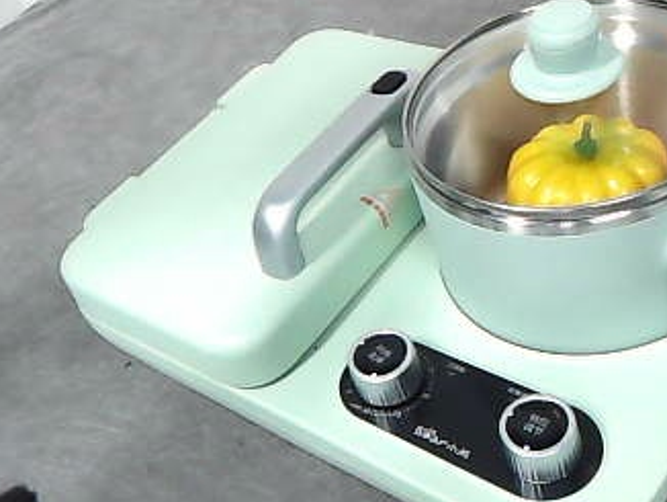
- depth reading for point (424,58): 56.7 cm
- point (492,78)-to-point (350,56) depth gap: 13.2 cm
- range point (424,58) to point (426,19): 21.5 cm
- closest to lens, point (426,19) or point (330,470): point (330,470)
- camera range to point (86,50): 89.0 cm
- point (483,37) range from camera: 45.4 cm
